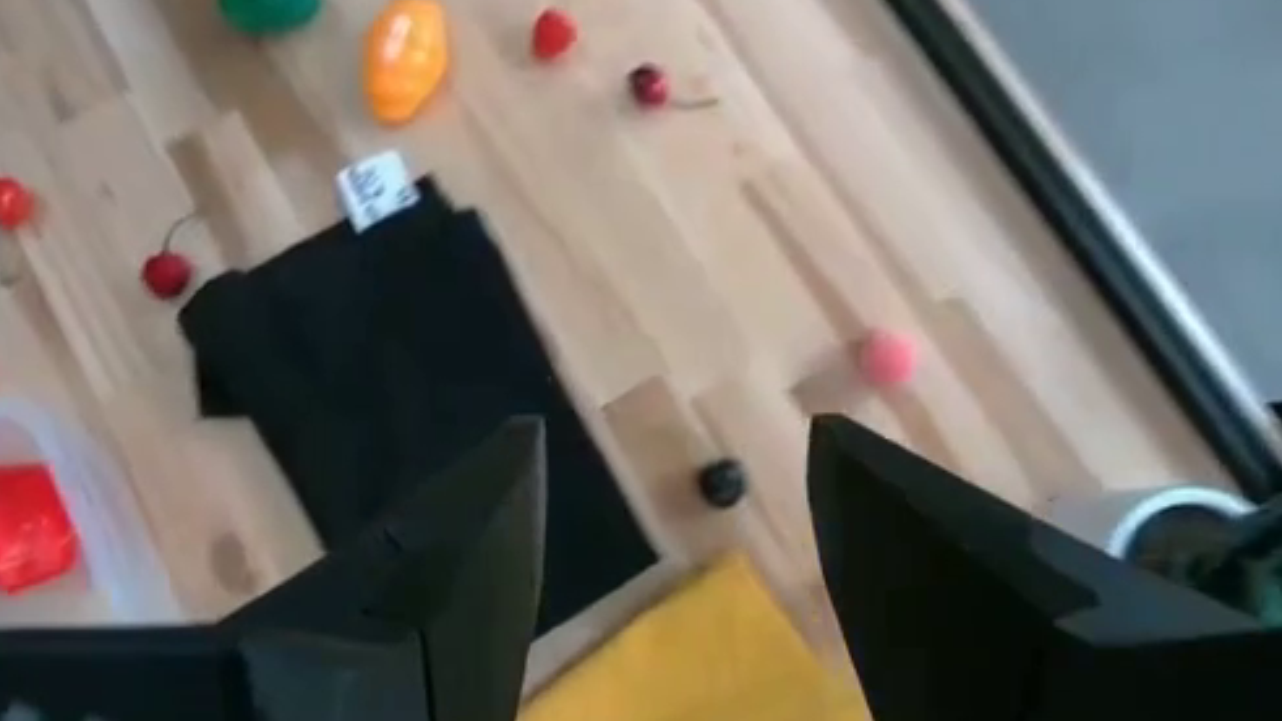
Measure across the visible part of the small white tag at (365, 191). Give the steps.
Physical size: about 3.9 cm
Edges: (343, 204), (407, 170)
Size in the image = sqrt((407 - 343)^2 + (204 - 170)^2) = 72 px
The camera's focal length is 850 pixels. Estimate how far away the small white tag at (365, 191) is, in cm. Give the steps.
Depth = focal length * physical size / size in the image = 850 * 3.9 / 72 = 46.0 cm
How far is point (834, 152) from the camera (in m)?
0.49
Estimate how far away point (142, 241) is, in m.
0.45
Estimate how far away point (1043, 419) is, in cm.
46.1
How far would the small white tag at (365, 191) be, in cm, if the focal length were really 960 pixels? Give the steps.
Depth = focal length * physical size / size in the image = 960 * 3.9 / 72 = 52.0 cm
